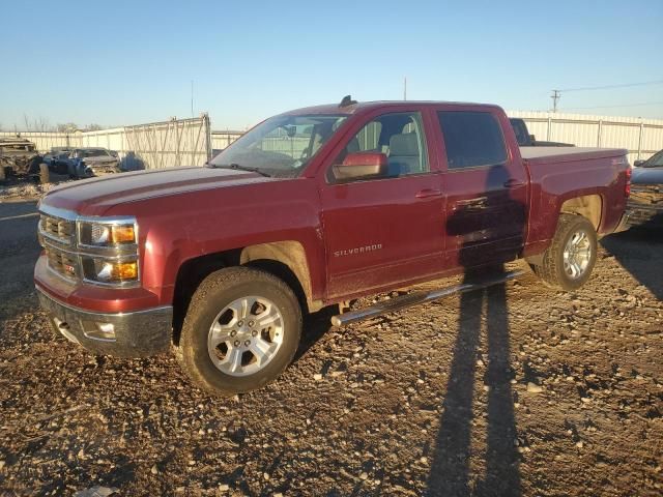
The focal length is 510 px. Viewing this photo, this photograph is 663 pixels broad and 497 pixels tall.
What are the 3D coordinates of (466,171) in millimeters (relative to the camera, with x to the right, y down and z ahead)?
(1188, -678, 4523)

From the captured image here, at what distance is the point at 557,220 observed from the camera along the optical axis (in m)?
5.36

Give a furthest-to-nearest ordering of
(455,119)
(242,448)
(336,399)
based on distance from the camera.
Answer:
1. (455,119)
2. (336,399)
3. (242,448)

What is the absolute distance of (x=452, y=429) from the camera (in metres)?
3.07

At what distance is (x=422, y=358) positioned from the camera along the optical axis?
4016mm

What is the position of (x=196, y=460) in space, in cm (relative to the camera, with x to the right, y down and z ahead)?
(-75, 117, 285)

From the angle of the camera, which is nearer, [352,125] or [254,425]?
[254,425]

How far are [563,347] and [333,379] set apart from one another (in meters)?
1.95

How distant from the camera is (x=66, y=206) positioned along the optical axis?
3.32 m

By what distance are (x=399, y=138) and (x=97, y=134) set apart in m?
39.9

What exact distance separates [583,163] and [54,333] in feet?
17.5

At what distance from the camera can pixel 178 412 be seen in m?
3.35

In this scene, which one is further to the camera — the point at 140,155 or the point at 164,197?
the point at 140,155

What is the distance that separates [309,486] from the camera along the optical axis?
103 inches

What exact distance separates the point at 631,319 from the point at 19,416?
199 inches

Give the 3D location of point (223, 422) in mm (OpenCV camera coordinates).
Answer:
(-677, 1092, 3219)

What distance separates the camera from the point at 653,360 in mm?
3971

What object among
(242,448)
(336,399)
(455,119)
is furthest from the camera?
(455,119)

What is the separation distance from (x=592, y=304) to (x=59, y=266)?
4.84 meters

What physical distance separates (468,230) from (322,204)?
5.15 ft

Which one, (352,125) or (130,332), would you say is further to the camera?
(352,125)

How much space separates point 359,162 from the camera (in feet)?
12.2

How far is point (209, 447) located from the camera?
296cm
